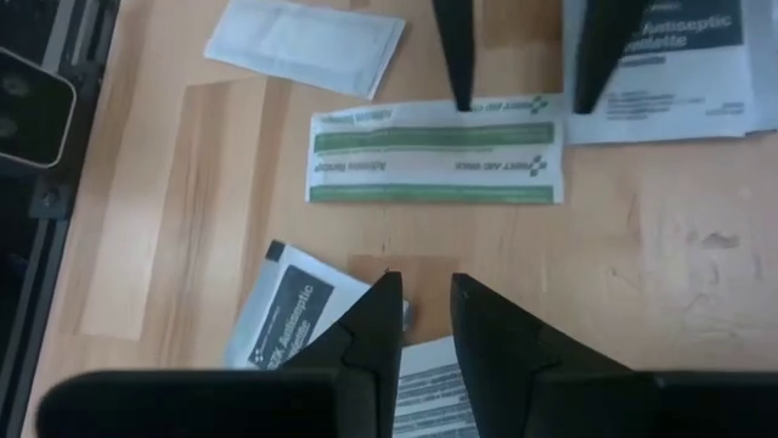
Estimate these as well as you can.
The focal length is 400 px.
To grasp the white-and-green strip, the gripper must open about 3.6 cm.
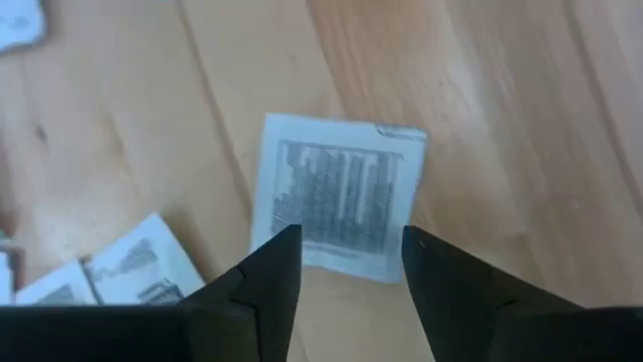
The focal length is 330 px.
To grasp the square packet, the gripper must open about 5.7 cm.
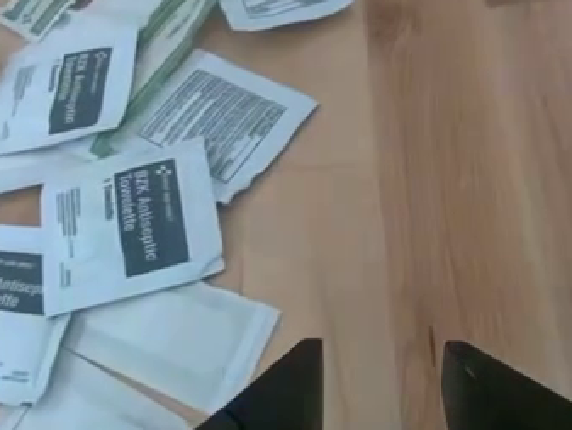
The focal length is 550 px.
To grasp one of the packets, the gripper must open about 6.0 cm.
